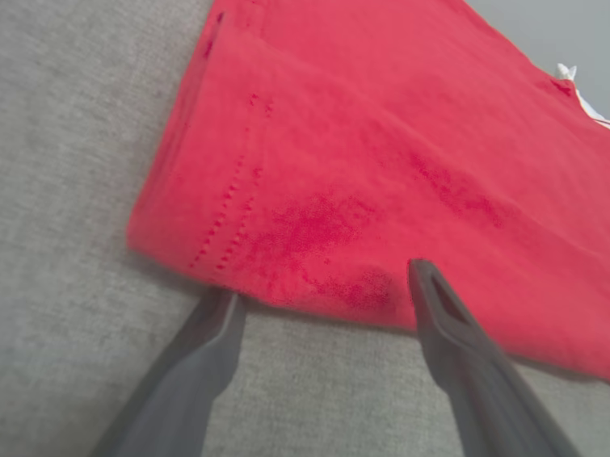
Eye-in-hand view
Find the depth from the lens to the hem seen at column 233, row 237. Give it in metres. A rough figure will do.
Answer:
0.09
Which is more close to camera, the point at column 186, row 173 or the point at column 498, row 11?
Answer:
point at column 186, row 173
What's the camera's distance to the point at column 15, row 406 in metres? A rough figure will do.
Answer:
0.07
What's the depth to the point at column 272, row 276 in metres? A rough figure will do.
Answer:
0.10
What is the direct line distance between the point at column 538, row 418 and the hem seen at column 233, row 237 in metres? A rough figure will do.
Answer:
0.07
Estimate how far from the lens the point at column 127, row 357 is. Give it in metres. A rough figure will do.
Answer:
0.08
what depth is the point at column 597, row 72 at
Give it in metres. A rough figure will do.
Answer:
0.67
